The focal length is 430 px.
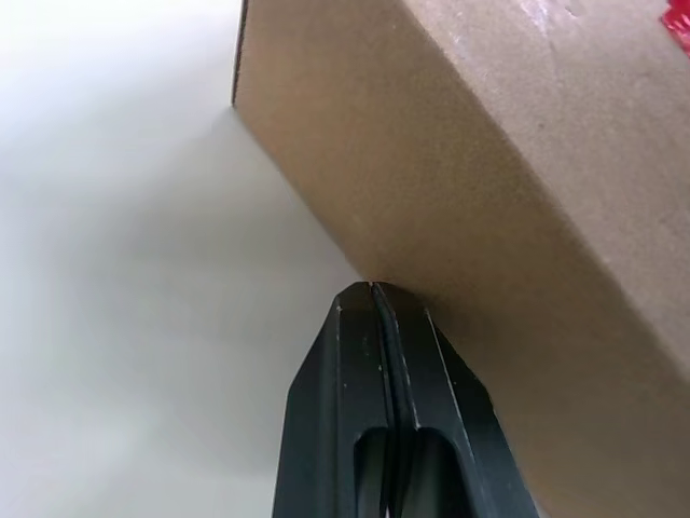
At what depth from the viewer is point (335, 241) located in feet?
0.35

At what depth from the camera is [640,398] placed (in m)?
0.06

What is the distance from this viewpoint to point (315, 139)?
8.8 cm

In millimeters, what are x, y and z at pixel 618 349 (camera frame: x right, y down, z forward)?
(39, 13, 60)

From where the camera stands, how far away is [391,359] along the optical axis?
0.216 ft

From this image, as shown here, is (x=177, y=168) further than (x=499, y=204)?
Yes

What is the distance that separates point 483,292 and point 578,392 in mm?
22

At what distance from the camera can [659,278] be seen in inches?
2.30

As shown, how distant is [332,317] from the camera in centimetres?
7.3

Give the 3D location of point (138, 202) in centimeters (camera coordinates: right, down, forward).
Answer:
(-4.8, -1.4, 9.9)

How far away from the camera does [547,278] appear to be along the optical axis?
0.203ft

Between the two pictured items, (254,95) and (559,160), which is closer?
(559,160)

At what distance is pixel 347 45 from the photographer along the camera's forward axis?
0.07 m

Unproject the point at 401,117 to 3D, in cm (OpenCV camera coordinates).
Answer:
(0.9, -2.2, 6.5)

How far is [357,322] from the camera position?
0.231ft

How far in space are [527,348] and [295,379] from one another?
0.04 metres

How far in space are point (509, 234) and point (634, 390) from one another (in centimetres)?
2.9

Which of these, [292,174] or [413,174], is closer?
[413,174]

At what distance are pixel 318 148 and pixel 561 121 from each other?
0.05 meters

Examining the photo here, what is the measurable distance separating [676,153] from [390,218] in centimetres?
4.9

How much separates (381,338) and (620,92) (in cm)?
5.7
